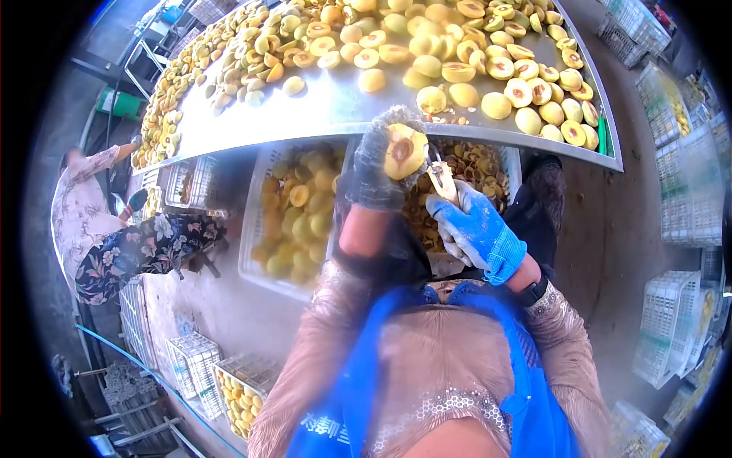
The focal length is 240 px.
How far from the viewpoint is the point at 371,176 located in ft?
0.82

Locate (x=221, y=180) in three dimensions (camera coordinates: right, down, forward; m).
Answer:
(-0.847, -0.276, 0.965)

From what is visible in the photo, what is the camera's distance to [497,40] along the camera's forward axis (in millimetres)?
399

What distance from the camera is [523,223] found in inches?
17.15

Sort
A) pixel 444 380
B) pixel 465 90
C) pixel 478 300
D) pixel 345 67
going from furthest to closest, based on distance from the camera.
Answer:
pixel 345 67 → pixel 465 90 → pixel 478 300 → pixel 444 380

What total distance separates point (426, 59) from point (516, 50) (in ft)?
0.76

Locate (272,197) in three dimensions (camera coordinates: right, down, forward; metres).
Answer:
(-0.389, -0.125, 0.727)

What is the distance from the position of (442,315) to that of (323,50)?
0.69 meters

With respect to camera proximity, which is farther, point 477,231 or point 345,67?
point 345,67

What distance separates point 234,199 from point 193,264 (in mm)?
639

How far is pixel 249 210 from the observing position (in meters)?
0.69

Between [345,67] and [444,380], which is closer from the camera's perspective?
[444,380]

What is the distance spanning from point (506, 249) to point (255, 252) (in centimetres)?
78.4

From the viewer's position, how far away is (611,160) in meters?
0.30

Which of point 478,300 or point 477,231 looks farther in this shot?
point 478,300

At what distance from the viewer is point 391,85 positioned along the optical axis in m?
0.46

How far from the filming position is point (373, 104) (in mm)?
479

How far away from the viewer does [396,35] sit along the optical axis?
0.54 metres

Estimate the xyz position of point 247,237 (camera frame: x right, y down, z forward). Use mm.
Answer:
(-476, 14, 705)

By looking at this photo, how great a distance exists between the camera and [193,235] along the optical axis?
735 mm

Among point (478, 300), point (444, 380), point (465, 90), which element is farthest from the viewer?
point (465, 90)

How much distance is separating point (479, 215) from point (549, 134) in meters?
0.33

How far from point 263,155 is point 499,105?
2.291 feet
